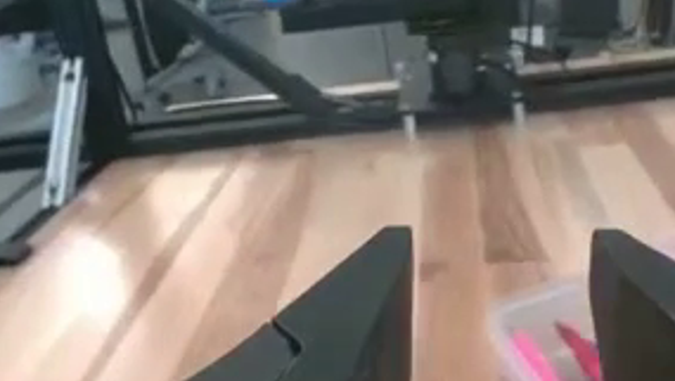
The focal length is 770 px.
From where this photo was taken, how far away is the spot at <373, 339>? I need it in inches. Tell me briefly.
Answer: Relative to the camera, the spot at <373, 339> sits at a depth of 2.9 inches.
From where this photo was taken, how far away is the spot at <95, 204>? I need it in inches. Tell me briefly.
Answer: Relative to the camera, the spot at <95, 204> sits at a depth of 27.9 inches.
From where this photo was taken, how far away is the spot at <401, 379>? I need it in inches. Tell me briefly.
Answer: Relative to the camera, the spot at <401, 379> sits at a depth of 3.7 inches.
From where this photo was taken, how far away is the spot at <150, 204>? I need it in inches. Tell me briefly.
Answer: Relative to the camera, the spot at <150, 204> sits at a depth of 27.0 inches.
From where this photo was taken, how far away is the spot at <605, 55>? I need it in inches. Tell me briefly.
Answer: Relative to the camera, the spot at <605, 55> sits at a depth of 32.6 inches.
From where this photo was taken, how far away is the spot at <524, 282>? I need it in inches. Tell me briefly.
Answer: Relative to the camera, the spot at <524, 282> sits at a depth of 18.2 inches.
